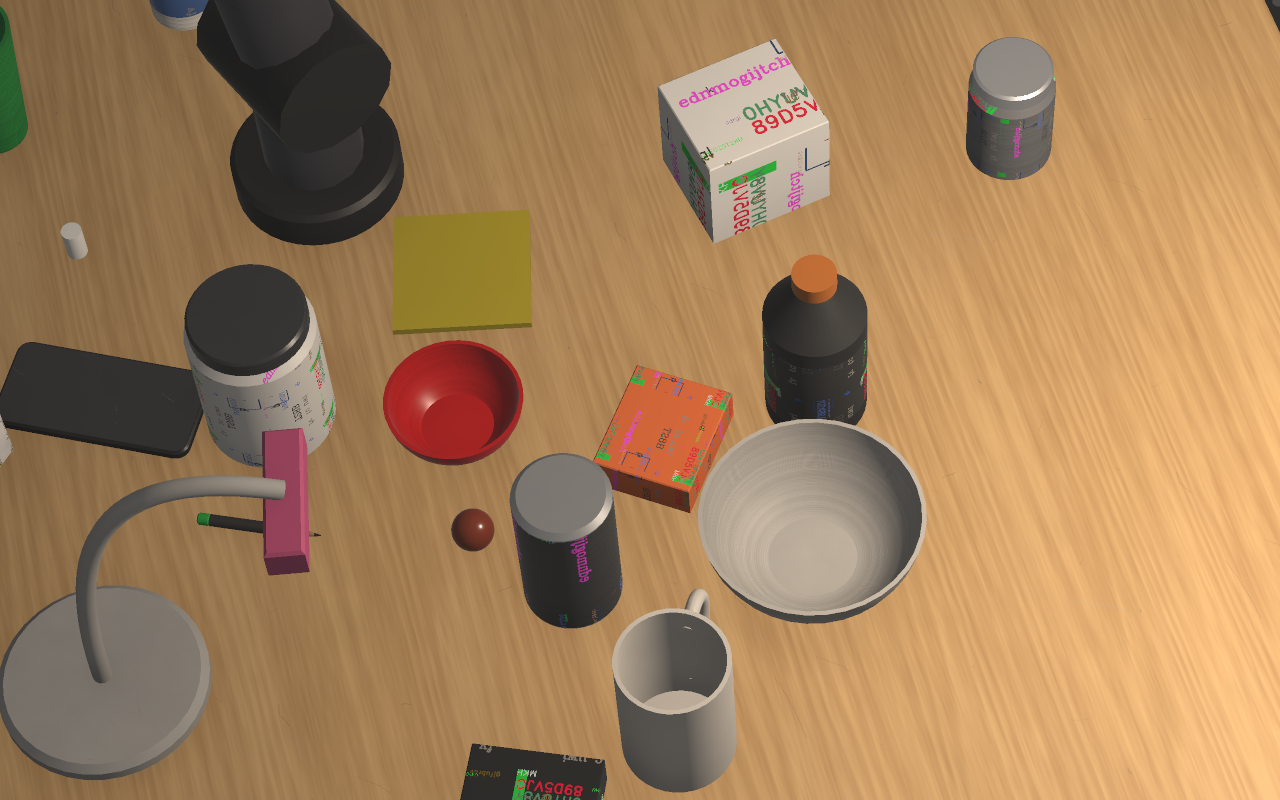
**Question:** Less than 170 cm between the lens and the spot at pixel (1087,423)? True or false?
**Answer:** false

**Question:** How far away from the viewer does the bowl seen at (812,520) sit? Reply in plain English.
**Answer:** About 233 cm from the camera.

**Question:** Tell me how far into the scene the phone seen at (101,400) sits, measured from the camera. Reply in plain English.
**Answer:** Around 240 cm.

